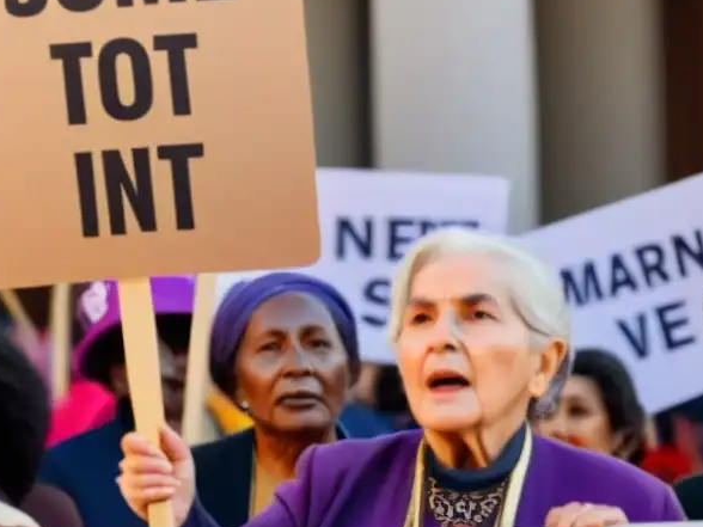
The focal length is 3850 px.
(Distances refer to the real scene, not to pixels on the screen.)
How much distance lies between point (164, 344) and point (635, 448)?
1268 millimetres

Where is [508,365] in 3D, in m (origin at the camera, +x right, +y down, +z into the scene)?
(0.27, 0.18, 6.68)

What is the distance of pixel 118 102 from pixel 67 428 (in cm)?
482

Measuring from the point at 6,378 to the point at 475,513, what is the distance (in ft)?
8.51

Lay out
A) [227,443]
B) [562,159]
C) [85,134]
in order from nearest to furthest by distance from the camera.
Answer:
[85,134], [227,443], [562,159]

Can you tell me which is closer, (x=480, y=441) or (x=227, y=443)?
(x=480, y=441)

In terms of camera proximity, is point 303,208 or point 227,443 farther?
point 227,443

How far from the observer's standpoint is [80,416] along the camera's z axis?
1135 centimetres

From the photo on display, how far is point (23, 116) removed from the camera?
21.8 feet

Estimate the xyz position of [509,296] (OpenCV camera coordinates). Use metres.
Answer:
(0.28, 0.06, 6.70)

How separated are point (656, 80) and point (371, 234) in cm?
538

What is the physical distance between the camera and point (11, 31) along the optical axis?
6689mm

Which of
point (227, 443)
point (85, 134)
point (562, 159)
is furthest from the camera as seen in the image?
point (562, 159)

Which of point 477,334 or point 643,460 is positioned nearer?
point 477,334

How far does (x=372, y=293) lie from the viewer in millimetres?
10938

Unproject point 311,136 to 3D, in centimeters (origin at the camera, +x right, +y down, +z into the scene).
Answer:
(-7, -22, 670)

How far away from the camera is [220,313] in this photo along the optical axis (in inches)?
367

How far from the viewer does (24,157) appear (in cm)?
667

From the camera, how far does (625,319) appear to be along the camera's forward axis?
10.8 meters

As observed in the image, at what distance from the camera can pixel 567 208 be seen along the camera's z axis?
15.5 m

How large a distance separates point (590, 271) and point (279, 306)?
5.98ft

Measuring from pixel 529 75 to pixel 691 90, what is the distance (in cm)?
405

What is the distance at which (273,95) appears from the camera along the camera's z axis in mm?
6653
